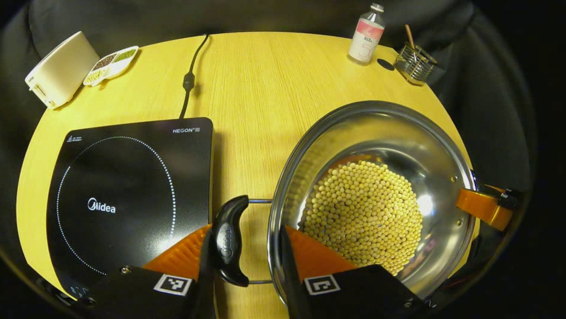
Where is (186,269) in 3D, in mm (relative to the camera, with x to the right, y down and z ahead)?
(-47, 68, 78)

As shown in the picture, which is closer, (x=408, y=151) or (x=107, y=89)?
(x=408, y=151)

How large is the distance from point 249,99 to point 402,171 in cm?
26.0

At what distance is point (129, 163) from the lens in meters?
0.165

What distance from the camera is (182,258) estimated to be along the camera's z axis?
0.087m

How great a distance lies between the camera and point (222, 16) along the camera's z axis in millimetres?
347

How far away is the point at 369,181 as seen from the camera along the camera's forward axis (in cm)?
21.6

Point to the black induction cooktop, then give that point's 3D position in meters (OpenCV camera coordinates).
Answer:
[128,199], at (-0.155, 0.051, 0.148)

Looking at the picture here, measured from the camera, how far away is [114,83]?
0.275m

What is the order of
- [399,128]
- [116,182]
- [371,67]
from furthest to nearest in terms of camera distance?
[371,67], [399,128], [116,182]

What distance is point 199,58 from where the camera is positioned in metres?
0.331

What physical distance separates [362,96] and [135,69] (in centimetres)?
50.8

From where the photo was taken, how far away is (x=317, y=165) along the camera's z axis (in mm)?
197

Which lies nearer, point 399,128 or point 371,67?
point 399,128

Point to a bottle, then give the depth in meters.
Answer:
[367, 34], 0.313 meters

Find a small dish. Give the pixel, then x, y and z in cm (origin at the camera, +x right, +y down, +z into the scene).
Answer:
(111,64), at (-41.9, -27.3, 28.1)

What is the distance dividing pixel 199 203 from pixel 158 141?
9.6 cm

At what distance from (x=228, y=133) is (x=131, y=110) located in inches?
7.62

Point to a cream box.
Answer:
(59, 69)

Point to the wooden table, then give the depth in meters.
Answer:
(261,84), 0.313 meters

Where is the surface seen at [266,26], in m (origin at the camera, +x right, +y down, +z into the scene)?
(-0.027, -0.410, 0.412)

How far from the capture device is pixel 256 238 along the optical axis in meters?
0.202

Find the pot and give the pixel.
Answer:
(375, 127)
